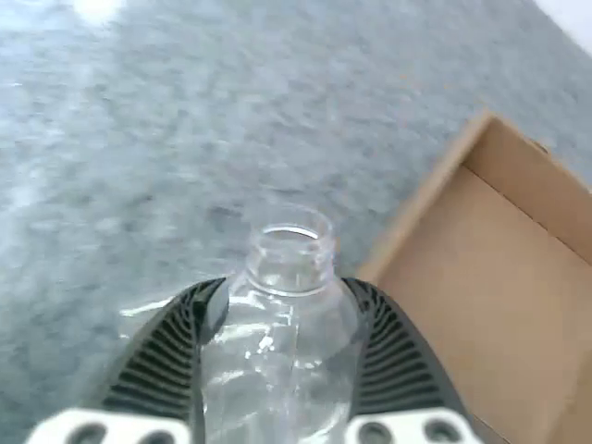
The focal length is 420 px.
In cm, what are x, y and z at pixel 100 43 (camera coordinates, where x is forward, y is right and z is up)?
(28.4, -13.8, 12.2)

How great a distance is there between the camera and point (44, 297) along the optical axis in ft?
0.749

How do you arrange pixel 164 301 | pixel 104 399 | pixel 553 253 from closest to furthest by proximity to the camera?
pixel 104 399, pixel 164 301, pixel 553 253

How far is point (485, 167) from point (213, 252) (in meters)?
0.218

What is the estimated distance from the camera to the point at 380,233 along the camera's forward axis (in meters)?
0.280

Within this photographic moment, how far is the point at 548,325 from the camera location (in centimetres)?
30.0

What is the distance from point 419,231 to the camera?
1.003 ft

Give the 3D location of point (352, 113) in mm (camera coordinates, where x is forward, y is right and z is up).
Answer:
(309, 36, 81)

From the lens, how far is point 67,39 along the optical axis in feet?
0.918

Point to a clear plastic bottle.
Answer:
[278, 357]

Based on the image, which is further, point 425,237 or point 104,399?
point 425,237

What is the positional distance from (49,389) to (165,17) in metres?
0.251

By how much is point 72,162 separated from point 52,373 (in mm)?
121

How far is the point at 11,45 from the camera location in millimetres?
272

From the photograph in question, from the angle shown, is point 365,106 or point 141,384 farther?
point 365,106

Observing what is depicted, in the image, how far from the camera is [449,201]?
12.63 inches

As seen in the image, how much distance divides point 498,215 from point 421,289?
9.4cm

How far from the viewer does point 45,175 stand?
24.8 cm
